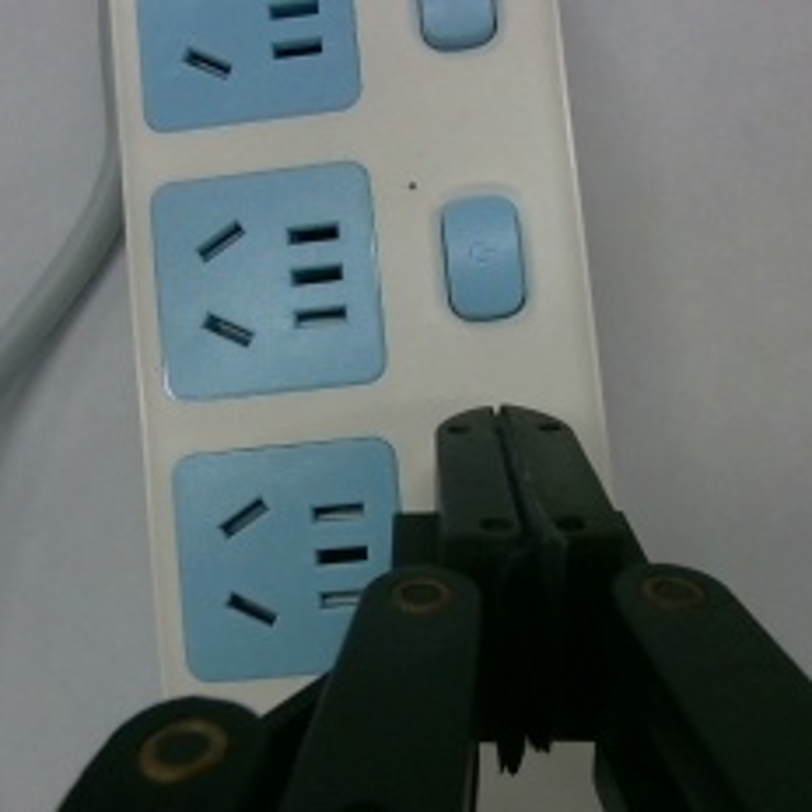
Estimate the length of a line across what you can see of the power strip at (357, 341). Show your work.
True span ≈ 7.1 cm
Edge pixels: (136, 359), (593, 322)
Span in pixels = √((593 - 136)² + (359 - 322)²) = 458 px
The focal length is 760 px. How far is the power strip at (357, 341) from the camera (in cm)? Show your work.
Depth = focal length · true span / span in pixels = 760 · 7.1 / 458 = 11.8 cm
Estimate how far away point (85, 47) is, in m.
0.151
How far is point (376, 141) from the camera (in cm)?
11.8
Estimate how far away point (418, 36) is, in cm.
11.8
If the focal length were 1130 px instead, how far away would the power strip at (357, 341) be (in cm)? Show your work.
Depth = focal length · true span / span in pixels = 1130 · 7.1 / 458 = 17.5 cm
